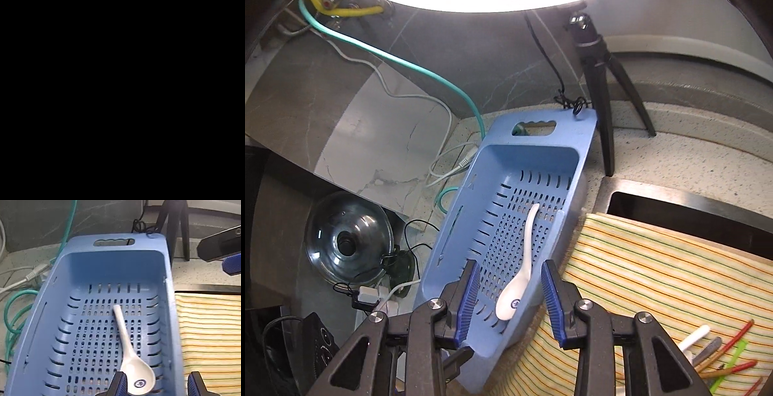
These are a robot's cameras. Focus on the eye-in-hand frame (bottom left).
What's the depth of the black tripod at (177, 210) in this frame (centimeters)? Roughly 30.0 cm
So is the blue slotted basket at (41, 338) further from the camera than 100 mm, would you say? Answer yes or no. Yes
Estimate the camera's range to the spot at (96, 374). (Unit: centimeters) Roughly 24.2 cm
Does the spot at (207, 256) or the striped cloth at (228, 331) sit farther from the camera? The striped cloth at (228, 331)
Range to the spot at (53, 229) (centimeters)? Roughly 41.7 cm
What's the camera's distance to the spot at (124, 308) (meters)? Roughly 0.321 m
